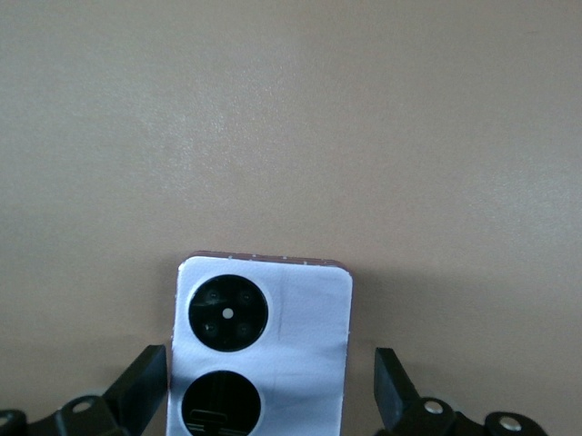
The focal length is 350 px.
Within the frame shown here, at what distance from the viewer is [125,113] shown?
0.507 ft

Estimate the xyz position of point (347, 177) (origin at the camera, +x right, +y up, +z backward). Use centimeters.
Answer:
(2.5, 2.0, -16.2)

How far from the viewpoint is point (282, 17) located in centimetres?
15.9

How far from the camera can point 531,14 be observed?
0.548 feet

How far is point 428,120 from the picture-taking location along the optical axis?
0.17m

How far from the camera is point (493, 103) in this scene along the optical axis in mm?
167

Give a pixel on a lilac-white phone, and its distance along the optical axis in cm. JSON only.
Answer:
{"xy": [265, 349], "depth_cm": 13.8}

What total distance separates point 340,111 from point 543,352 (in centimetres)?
15.4

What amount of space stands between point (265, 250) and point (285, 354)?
0.152 feet

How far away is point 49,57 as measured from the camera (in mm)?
151

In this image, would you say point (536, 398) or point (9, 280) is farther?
point (536, 398)

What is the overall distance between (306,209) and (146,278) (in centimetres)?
7.8

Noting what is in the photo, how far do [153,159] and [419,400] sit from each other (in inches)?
5.49

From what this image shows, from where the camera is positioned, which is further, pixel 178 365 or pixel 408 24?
pixel 408 24

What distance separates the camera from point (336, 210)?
163 millimetres

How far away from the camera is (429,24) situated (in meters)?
0.16

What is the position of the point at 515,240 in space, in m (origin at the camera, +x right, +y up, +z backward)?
(0.107, -0.009, -0.170)
